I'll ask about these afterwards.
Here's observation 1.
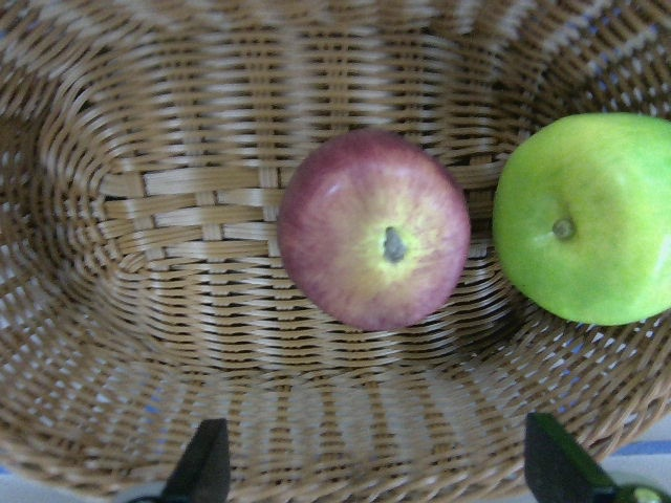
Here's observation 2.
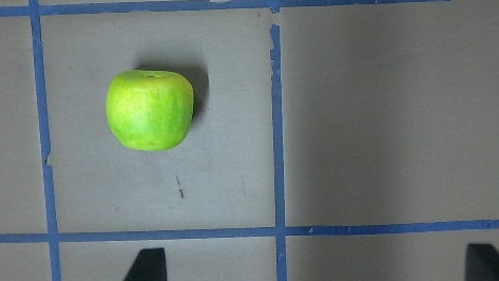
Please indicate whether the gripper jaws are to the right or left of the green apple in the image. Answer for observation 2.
right
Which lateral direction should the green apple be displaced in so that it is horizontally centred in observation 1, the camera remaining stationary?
left
